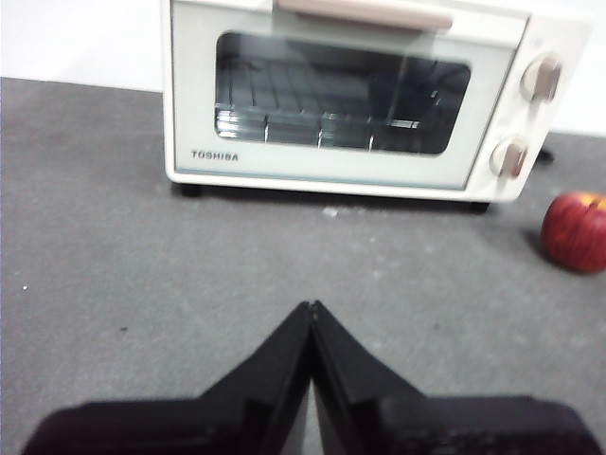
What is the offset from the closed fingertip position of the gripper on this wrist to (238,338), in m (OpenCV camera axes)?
(-0.048, 0.043, 0.160)

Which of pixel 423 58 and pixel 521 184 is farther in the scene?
pixel 521 184

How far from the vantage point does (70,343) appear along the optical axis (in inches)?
10.22

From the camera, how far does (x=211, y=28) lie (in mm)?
336

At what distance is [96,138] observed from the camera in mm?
507

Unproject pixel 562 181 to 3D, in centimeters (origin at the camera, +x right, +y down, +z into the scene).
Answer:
(36.8, -6.8, 63.0)

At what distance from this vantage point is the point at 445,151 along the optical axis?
0.423 m

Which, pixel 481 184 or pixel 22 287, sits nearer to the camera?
pixel 22 287

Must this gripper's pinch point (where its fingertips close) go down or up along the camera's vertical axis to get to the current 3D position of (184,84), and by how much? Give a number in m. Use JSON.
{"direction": "up", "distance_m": 0.148}

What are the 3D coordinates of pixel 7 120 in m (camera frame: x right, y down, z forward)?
(-0.361, -0.128, 0.513)

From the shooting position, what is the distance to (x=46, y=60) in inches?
24.96

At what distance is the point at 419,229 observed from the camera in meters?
0.444

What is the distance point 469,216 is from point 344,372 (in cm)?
43.7

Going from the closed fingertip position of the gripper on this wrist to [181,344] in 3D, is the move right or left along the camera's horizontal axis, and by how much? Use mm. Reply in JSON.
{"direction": "left", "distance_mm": 82}

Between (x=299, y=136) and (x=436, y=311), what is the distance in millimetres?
194

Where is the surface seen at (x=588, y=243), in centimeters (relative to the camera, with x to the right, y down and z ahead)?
(25.3, 1.4, 39.3)

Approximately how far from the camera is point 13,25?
1.970 ft

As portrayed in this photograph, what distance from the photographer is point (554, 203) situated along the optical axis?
0.421m

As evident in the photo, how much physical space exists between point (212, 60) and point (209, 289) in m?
0.184

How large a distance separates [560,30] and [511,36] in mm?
43

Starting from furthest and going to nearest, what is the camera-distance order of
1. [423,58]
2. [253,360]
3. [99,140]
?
[99,140], [423,58], [253,360]

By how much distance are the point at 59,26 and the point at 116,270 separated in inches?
18.96

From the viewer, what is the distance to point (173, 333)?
0.278 metres

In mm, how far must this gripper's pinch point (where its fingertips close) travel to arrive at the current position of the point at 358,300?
215

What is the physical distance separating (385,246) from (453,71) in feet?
0.545

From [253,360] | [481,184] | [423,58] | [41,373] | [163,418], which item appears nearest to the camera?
[163,418]

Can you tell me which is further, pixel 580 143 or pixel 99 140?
pixel 580 143
